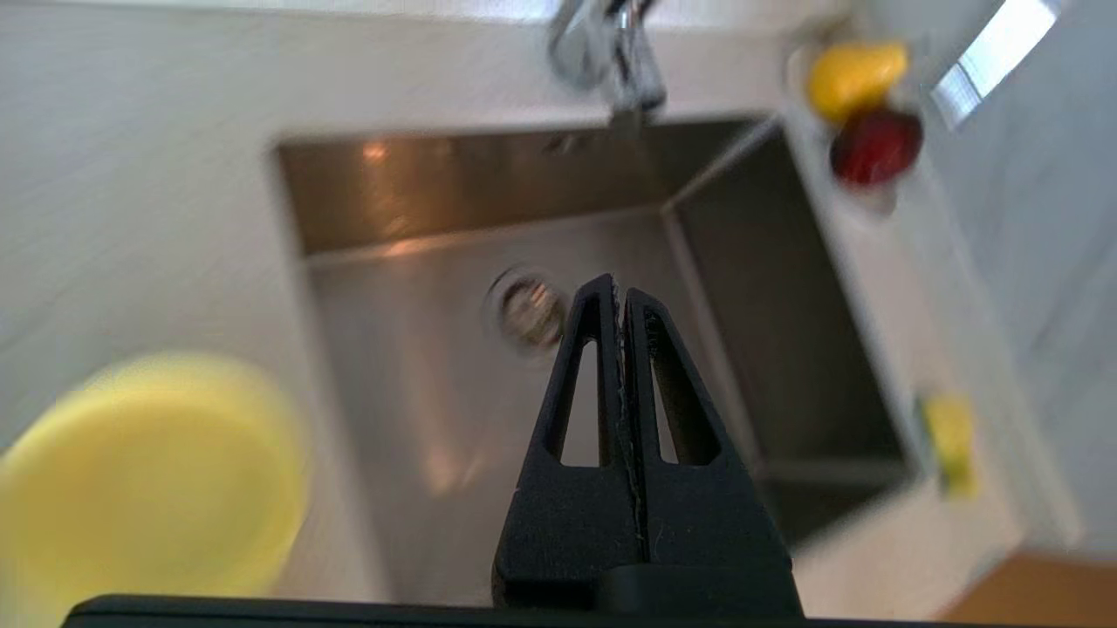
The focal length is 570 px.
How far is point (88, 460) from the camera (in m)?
0.242
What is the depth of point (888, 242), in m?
0.606
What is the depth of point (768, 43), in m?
0.596
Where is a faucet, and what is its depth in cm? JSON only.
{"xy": [599, 49], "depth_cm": 41.8}
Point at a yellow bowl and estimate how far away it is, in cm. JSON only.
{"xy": [153, 474], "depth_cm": 25.6}
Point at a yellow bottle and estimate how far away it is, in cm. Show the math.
Position in the image: (859, 71)
Endpoints: (842, 43), (874, 105)
Apparent span = √((874 - 842)² + (105 - 43)²) = 70 px
Real span ≈ 7.2 cm
Depth = focal length × real span / apparent span = 570 × 7.2 / 70 = 58.6 cm
